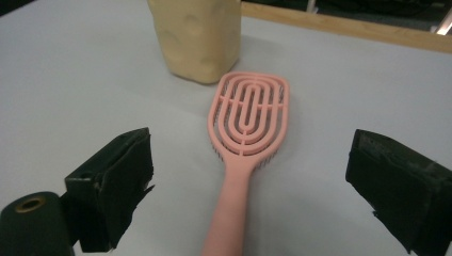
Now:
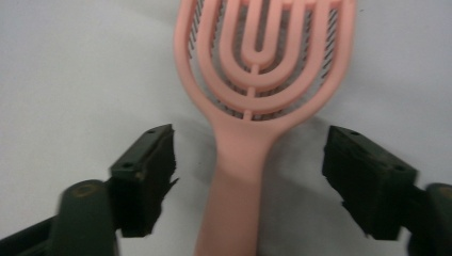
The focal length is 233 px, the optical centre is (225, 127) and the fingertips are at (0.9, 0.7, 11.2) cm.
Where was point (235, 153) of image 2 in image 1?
[234, 171]
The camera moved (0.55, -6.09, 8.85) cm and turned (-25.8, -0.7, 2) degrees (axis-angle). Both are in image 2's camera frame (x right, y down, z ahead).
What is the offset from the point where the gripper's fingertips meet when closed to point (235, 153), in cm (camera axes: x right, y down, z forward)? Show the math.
In image 1: (234, 171)
Lens distortion: small
With the camera's turn undone = (234, 171) rotated by (25.8, 0.7, -2) degrees = (237, 64)
Shift in y = 64 - 153 = -89 px
Pixels from centre = 64 - 127 = -63 px
Depth = (focal length * move down - pixels from centre * move ahead) / shift = (233 * (-6.09) - (-63) * 8.85) / (-89) = (-1418.97 - (-557.55)) / (-89) = -861.42 / (-89) = 9.7 cm
Right of the camera = (x - centre x) * depth / focal length = (235 - 225) * 9.7 / 233 = 0.4 cm
Down from the camera = (y - centre y) * depth / focal length = (153 - 127) * 9.7 / 233 = 1.1 cm
Offset = (right, down, depth) - fingertips = (0.4, 1.1, 9.7) - (0.9, 0.7, 11.2) = (-0.5, 0.4, -1.5) cm
Would closing now pinch that exact spot? yes
